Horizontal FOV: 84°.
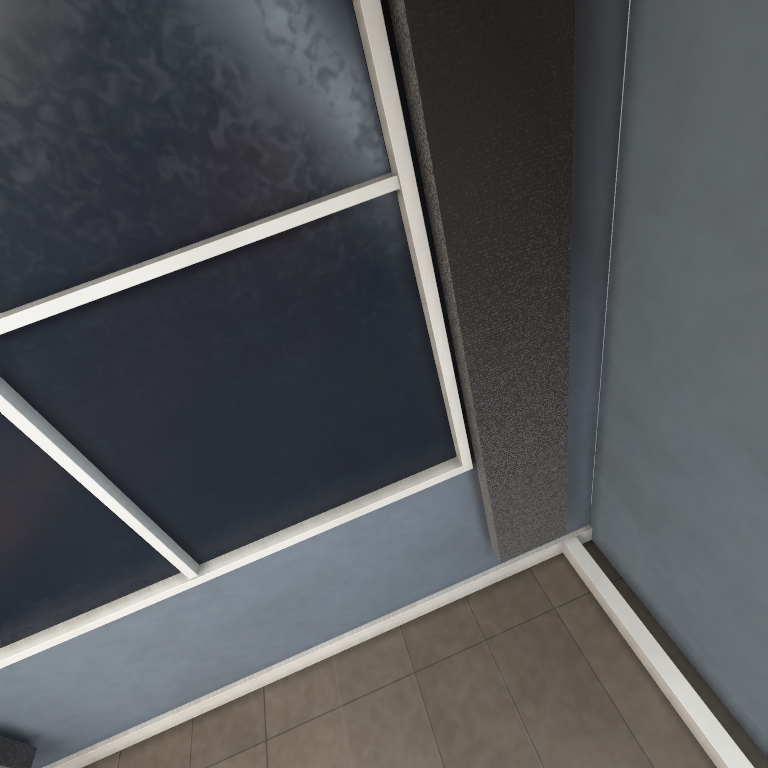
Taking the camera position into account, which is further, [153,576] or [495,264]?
[153,576]

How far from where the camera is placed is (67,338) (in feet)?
2.55

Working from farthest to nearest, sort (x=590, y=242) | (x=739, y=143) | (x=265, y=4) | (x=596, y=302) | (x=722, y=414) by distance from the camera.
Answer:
(x=596, y=302)
(x=590, y=242)
(x=722, y=414)
(x=739, y=143)
(x=265, y=4)

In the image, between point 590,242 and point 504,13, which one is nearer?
point 504,13

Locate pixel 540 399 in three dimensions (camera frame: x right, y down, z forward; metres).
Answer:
(0.415, 0.041, 1.115)

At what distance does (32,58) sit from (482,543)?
172.0 centimetres

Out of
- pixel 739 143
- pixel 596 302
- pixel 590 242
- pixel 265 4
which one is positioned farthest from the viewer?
pixel 596 302

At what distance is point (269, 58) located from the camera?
0.64 metres

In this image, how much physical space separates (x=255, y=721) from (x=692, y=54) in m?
2.30

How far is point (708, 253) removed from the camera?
0.79 m

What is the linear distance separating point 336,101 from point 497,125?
272mm

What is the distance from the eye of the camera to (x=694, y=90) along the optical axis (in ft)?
2.31

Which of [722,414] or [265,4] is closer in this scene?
[265,4]

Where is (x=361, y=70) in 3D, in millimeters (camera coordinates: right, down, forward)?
(-36, -507, 681)

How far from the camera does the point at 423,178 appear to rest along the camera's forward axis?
779 mm

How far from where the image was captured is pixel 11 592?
1.07 metres

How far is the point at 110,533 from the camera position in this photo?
1.06 m

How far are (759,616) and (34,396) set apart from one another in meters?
1.70

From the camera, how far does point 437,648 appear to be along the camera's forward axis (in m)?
1.66

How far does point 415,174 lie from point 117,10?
49.6cm

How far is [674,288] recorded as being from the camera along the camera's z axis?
0.90 metres

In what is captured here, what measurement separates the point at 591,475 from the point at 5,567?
1788 mm

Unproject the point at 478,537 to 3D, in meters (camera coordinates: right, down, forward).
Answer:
(0.357, 0.580, 1.592)
